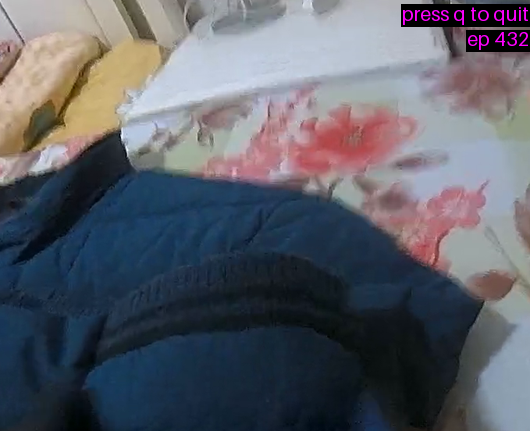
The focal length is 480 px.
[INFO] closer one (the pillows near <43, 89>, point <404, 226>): point <404, 226>
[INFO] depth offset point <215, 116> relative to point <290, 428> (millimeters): 261
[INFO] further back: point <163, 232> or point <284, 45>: point <284, 45>
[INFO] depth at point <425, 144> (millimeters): 265
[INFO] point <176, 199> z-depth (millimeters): 262
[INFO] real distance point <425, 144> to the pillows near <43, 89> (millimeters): 892
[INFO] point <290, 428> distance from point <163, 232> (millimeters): 153
